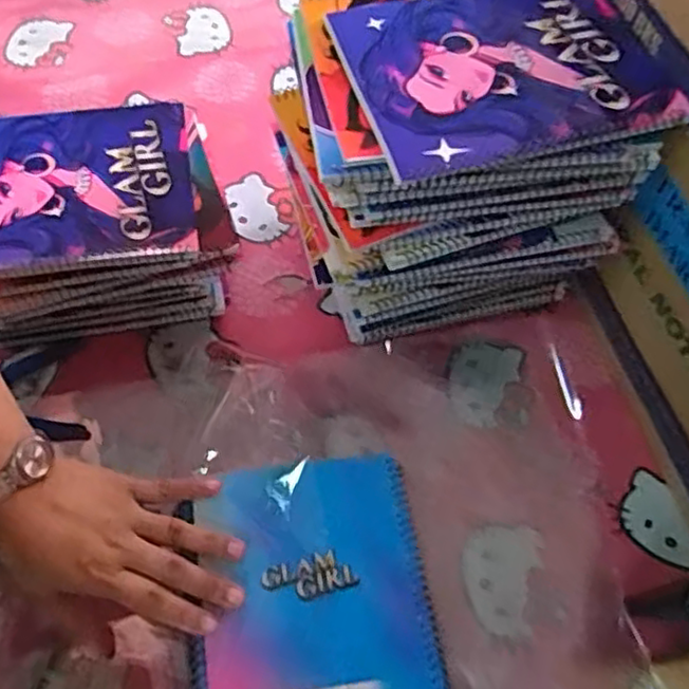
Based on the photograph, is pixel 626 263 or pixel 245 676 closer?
pixel 245 676

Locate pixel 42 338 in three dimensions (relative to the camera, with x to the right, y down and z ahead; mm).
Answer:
(-256, -5, 576)

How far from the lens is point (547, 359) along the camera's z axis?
2.102ft

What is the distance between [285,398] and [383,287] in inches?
5.67

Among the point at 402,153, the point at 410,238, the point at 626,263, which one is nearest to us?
the point at 402,153

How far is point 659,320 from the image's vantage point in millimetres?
553

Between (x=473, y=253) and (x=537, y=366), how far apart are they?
0.545ft

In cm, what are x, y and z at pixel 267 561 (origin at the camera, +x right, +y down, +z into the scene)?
(-5.3, 14.5, 48.6)

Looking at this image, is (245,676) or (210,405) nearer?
(245,676)

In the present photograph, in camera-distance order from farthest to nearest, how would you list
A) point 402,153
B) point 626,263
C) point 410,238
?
1. point 626,263
2. point 410,238
3. point 402,153

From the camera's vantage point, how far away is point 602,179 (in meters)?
0.483

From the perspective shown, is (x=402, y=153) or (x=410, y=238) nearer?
(x=402, y=153)

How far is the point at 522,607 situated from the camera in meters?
0.556

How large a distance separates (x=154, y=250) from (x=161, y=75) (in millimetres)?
336

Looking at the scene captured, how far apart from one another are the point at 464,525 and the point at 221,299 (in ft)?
0.898

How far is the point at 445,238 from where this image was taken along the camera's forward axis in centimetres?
49.7

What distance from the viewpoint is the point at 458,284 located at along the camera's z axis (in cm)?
56.1

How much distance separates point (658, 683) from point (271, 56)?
0.672 metres

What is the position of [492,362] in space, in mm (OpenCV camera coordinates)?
(128, 14, 636)

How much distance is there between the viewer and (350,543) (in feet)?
1.632

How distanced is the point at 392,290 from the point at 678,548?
30.1 centimetres

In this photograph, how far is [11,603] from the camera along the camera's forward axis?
50.9cm

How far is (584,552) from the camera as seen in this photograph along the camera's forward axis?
1.900 ft
